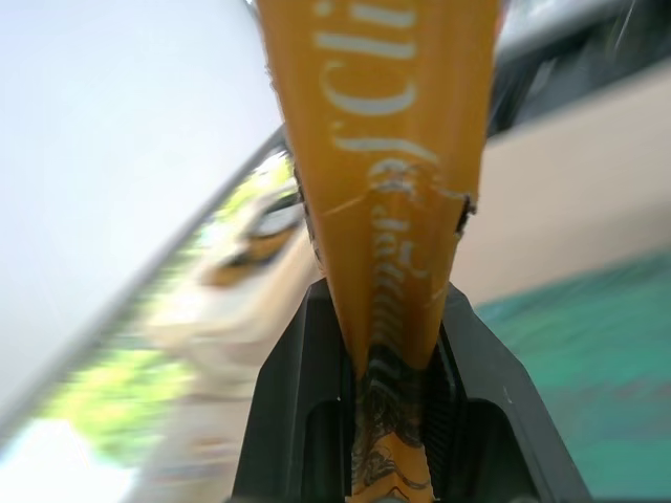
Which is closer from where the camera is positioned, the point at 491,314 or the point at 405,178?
the point at 405,178

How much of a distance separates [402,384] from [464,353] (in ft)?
0.037

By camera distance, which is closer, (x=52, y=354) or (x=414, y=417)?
(x=414, y=417)

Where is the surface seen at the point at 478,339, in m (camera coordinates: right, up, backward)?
(0.023, -0.014, -0.067)

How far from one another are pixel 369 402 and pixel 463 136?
0.146 feet

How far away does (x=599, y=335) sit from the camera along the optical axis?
0.931ft

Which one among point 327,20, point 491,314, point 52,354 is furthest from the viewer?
point 52,354

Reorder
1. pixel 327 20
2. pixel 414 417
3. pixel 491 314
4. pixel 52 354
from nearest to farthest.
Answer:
pixel 327 20
pixel 414 417
pixel 491 314
pixel 52 354

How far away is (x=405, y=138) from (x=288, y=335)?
1.39 inches

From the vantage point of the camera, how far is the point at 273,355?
0.065 meters

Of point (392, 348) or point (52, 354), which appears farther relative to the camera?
point (52, 354)

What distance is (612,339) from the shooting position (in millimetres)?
276

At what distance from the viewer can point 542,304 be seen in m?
0.329

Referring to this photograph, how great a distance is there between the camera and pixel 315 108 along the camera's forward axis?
2.12 inches

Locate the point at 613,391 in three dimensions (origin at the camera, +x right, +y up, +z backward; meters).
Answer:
(0.171, -0.085, -0.252)

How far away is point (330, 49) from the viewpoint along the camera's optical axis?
5.0cm

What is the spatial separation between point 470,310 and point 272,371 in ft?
0.115

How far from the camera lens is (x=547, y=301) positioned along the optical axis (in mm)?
329

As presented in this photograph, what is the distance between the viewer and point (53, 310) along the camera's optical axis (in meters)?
0.613

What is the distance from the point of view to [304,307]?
71 millimetres

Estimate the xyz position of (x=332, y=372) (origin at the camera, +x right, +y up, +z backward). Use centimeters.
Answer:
(0.0, -1.8, -6.1)

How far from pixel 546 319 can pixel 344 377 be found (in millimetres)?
304
